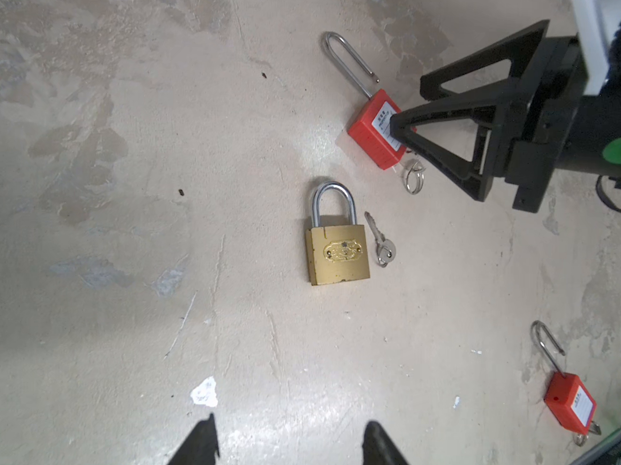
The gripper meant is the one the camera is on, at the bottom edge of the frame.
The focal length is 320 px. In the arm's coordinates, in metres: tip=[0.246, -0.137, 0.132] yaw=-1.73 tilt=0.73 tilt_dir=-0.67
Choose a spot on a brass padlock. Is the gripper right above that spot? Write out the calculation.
Brass padlock: pixel (337, 253)
Going straight down, the gripper lands at: (211, 373)
Error right in the picture ≈ 0.084 m
Error up in the picture ≈ 0.074 m
Picture right, in the arm's axes = (cos(yaw), sin(yaw)) = (cos(-1.73), sin(-1.73)) = (-0.159, -0.987)
Picture up, in the arm's axes = (-sin(yaw), cos(yaw)) = (0.987, -0.159)
Move = error right × picture right + error up × picture up = 0.084 × (-0.159, -0.987) + 0.074 × (0.987, -0.159) = (0.060, -0.095) m
Target = tip + move = (0.246, -0.137) + (0.060, -0.095) = (0.306, -0.232) m
Length of the move = √(0.060² + (-0.095)²) = 0.112 m
Lined up (within 0.02 m)? 0.112 ≥ 0.02, so no
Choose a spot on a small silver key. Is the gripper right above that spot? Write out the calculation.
Small silver key: pixel (379, 241)
Going straight down, the gripper lands at: (211, 373)
Error right in the picture ≈ 0.136 m
Error up in the picture ≈ 0.090 m
Picture right, in the arm's axes = (cos(yaw), sin(yaw)) = (cos(-1.73), sin(-1.73)) = (-0.159, -0.987)
Picture up, in the arm's axes = (-sin(yaw), cos(yaw)) = (0.987, -0.159)
Move = error right × picture right + error up × picture up = 0.136 × (-0.159, -0.987) + 0.090 × (0.987, -0.159) = (0.067, -0.149) m
Target = tip + move = (0.246, -0.137) + (0.067, -0.149) = (0.313, -0.286) m
Length of the move = √(0.067² + (-0.149)²) = 0.163 m
Lined up (within 0.02 m)? 0.163 ≥ 0.02, so no
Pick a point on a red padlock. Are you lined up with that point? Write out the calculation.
Red padlock: pixel (374, 135)
Going straight down, the gripper lands at: (211, 373)
Error right in the picture ≈ 0.117 m
Error up in the picture ≈ 0.164 m
Picture right, in the arm's axes = (cos(yaw), sin(yaw)) = (cos(-1.73), sin(-1.73)) = (-0.159, -0.987)
Picture up, in the arm's axes = (-sin(yaw), cos(yaw)) = (0.987, -0.159)
Move = error right × picture right + error up × picture up = 0.117 × (-0.159, -0.987) + 0.164 × (0.987, -0.159) = (0.143, -0.142) m
Target = tip + move = (0.246, -0.137) + (0.143, -0.142) = (0.389, -0.279) m
Length of the move = √(0.143² + (-0.142)²) = 0.202 m
Lined up (within 0.02 m)? 0.202 ≥ 0.02, so no
